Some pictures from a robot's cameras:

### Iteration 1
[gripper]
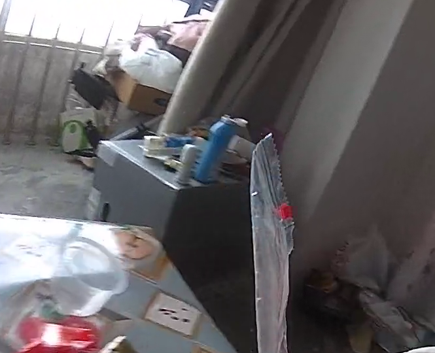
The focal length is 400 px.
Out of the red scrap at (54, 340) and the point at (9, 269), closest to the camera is the red scrap at (54, 340).

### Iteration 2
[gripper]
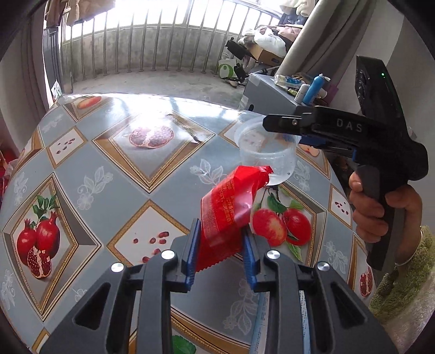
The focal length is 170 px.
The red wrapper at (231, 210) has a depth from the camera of 10.8 centimeters.
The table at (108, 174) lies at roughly 16.8 centimeters from the camera.
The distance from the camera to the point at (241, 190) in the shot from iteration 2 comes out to 11.5 centimeters.
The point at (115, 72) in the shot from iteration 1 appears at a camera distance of 171.1 centimeters.
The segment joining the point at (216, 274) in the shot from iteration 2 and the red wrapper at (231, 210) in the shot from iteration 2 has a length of 7.5 centimeters.
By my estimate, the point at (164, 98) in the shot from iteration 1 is 163.1 centimeters from the camera.
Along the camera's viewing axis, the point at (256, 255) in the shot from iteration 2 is 8.2 centimeters out.
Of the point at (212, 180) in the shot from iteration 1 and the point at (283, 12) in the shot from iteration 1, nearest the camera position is the point at (212, 180) in the shot from iteration 1.
